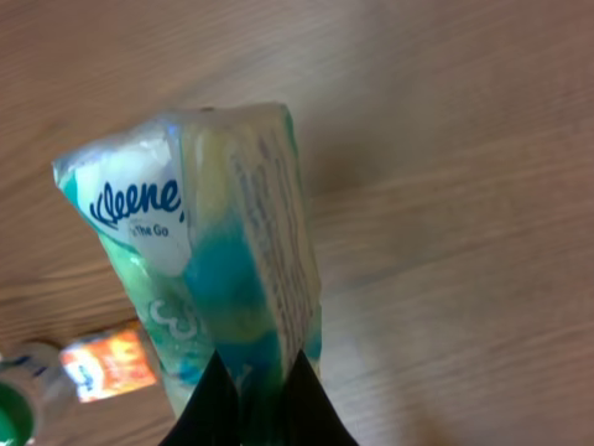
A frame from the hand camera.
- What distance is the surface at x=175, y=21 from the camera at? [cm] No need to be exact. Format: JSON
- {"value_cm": 29}
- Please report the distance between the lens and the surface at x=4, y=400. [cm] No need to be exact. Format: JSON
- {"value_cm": 29}
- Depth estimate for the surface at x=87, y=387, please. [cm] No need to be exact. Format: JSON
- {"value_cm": 34}
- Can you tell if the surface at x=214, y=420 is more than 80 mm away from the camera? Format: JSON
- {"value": false}
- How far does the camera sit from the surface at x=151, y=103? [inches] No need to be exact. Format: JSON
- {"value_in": 12}
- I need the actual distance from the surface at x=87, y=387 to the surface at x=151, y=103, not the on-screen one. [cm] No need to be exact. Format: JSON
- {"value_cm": 25}
